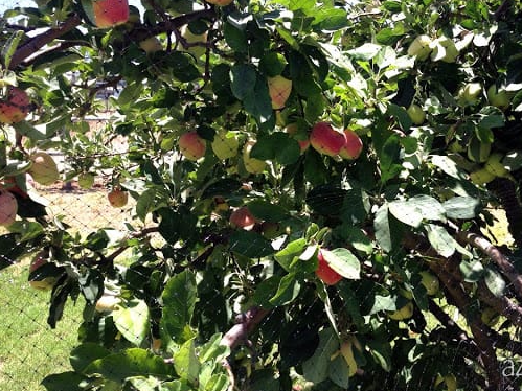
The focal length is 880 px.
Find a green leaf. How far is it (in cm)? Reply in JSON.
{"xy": [130, 365], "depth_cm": 100.5}
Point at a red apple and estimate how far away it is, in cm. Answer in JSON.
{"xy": [111, 4], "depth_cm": 106.1}
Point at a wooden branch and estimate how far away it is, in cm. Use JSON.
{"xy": [514, 280], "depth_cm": 133.6}
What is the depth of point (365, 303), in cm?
128.9
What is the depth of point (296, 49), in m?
1.126
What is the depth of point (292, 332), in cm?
132.8
